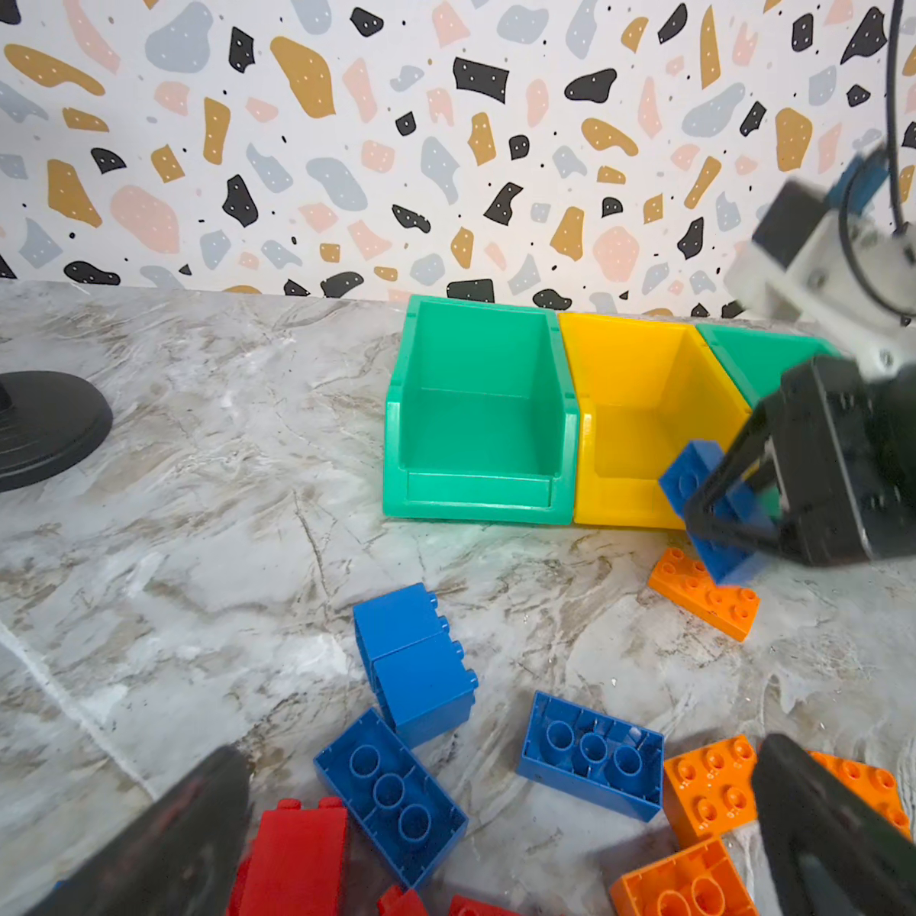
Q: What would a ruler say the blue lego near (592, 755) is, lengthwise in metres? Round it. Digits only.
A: 0.06
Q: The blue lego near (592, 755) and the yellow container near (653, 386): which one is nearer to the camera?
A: blue lego
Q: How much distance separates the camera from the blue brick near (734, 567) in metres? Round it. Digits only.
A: 0.25
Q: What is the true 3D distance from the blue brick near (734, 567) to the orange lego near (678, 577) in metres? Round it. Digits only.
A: 0.08
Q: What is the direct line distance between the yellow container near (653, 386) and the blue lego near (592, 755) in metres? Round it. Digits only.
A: 0.32
